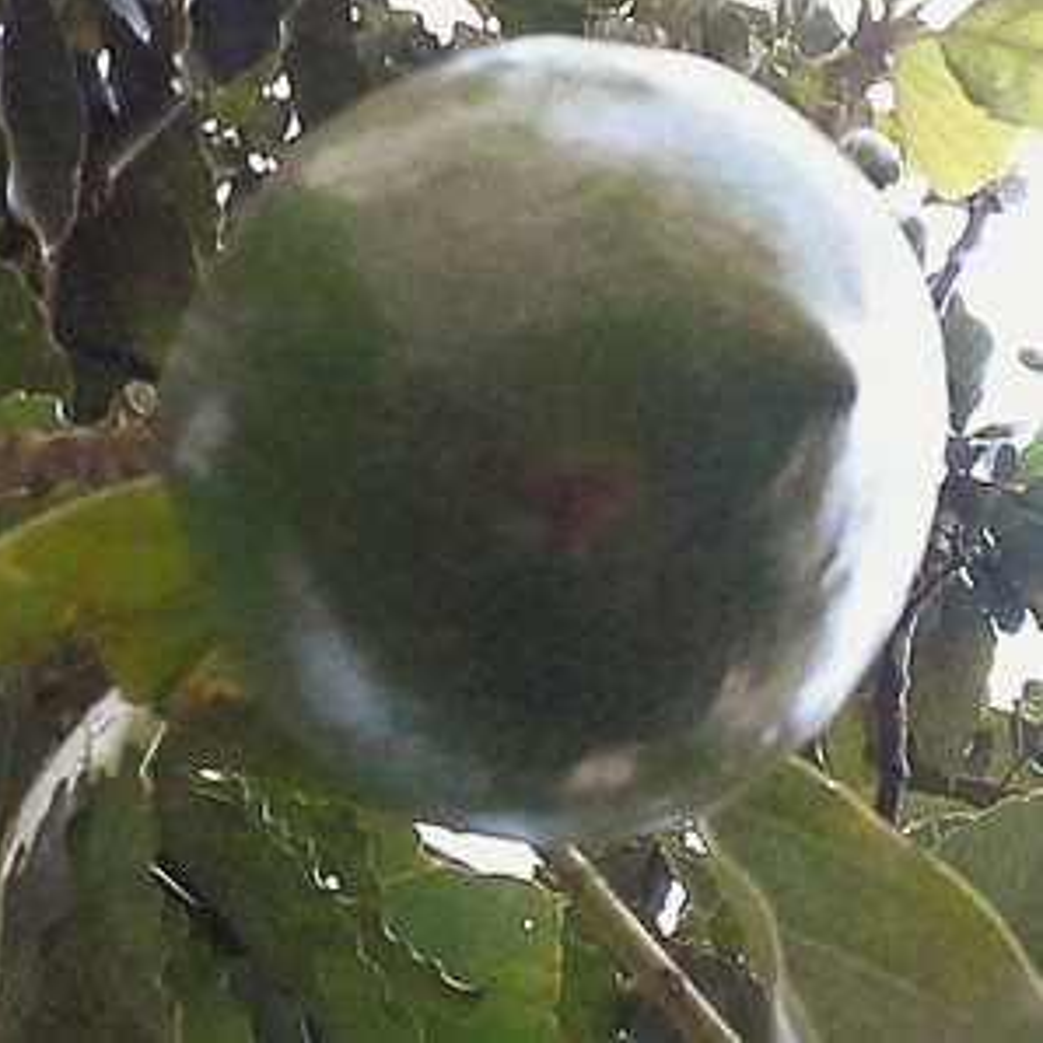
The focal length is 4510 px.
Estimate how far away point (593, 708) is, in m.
0.393
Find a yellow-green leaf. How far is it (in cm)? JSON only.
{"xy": [946, 124], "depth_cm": 70.8}
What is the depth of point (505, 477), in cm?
38.4
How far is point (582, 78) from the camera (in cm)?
40.7
